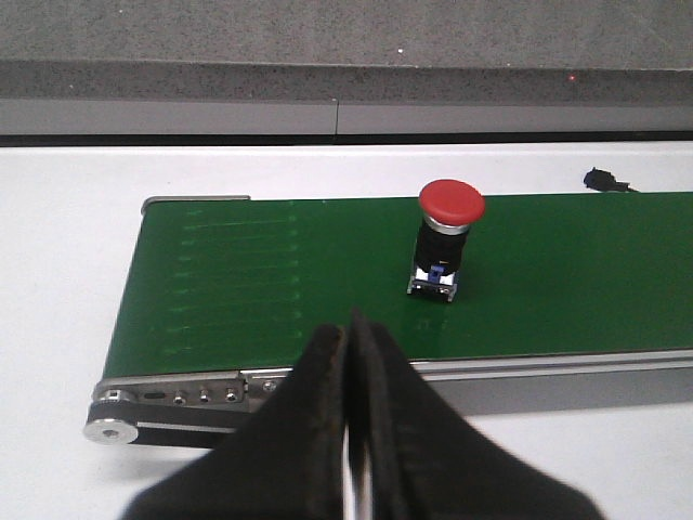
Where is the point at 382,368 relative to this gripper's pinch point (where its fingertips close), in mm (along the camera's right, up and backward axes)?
(6, 11, 27)

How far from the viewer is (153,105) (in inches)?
21.14

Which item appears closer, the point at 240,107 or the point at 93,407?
the point at 93,407

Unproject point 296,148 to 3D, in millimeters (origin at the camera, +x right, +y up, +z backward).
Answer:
(-56, 96, -578)

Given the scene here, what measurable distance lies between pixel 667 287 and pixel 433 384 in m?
0.186

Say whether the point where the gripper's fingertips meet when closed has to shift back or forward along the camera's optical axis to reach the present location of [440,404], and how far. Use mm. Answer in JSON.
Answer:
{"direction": "back", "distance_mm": 37}

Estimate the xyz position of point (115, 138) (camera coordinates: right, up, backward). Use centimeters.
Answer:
(-24.3, 10.4, -56.2)

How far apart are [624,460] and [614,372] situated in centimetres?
6.5

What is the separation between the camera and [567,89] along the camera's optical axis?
0.563 meters

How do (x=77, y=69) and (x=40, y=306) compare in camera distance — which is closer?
(x=40, y=306)

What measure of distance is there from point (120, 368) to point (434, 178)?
362mm

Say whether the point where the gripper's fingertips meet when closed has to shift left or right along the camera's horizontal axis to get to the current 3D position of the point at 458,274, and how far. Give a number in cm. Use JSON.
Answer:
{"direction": "right", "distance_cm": 7.2}

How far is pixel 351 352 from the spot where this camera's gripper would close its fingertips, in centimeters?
2.1

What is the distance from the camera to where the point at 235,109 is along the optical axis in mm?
551

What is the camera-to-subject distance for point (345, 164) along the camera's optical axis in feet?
1.853

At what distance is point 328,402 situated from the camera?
0.260ft

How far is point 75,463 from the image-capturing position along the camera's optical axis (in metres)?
0.332

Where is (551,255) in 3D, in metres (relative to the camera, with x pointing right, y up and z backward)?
(0.148, -0.012, -0.388)

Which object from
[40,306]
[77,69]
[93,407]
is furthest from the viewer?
[77,69]

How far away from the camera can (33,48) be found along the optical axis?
50.1 centimetres

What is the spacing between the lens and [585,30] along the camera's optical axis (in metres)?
0.614

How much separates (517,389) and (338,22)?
422 millimetres

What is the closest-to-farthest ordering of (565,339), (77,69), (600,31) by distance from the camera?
1. (565,339)
2. (77,69)
3. (600,31)

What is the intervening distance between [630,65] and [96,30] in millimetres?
543

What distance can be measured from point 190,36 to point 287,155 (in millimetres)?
151

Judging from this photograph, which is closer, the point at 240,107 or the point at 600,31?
the point at 240,107

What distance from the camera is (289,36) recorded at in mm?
555
